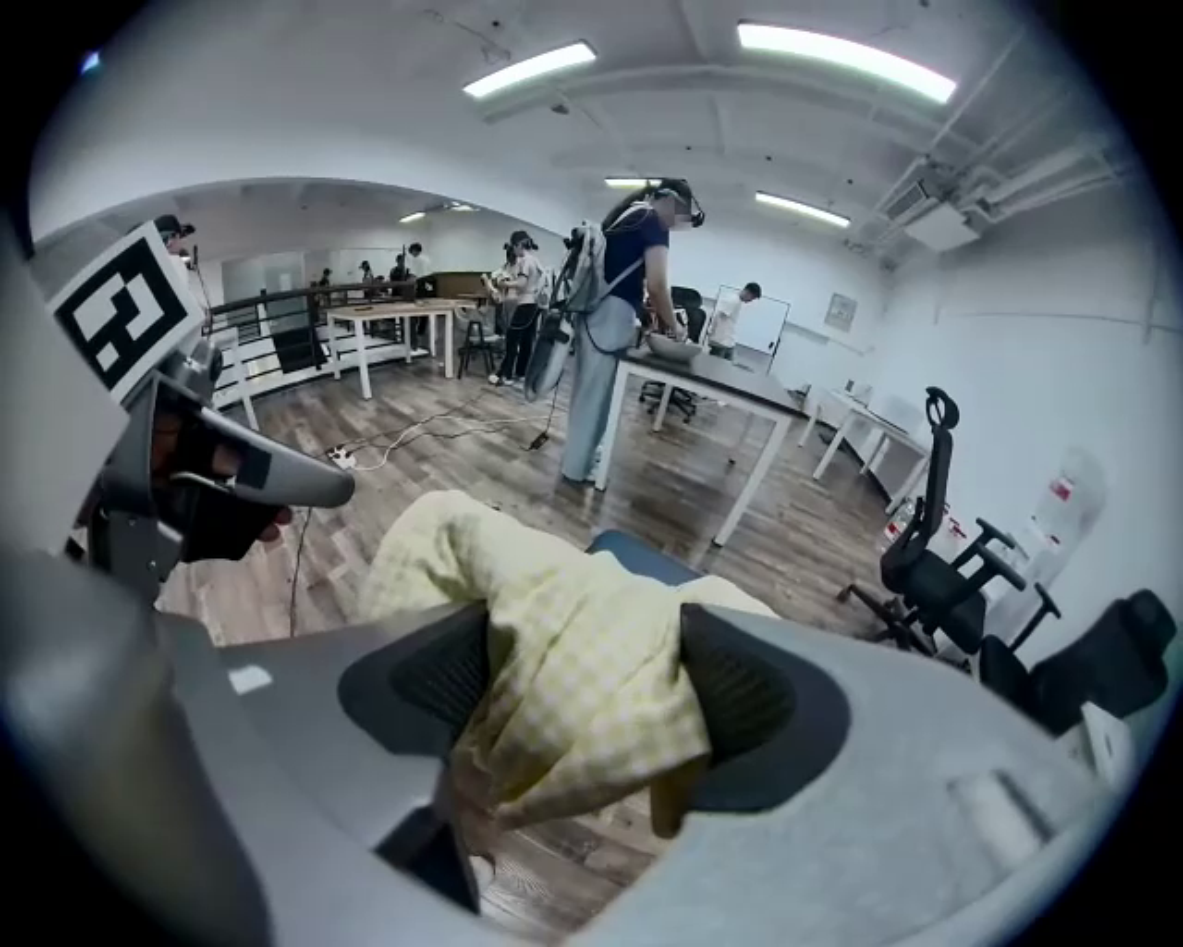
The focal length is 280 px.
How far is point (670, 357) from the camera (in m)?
1.252
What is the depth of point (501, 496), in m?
1.312
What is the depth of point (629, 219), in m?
0.908
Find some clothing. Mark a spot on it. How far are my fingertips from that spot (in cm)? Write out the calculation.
Where the fingertips would meet: at (571, 599), depth ≈ 10.7 cm
Clothing: at (614, 320), depth ≈ 110.6 cm
Ahead = object depth - fingertip depth = 110.6 - 10.7 = 99.9 cm
Right of the fingertips ≈ 11.7 cm
Down from the fingertips ≈ -68.3 cm
Distance = √(ahead² + right² + down²) = √(99.9² + 11.7² + (-68.3)²) = 121.6 cm
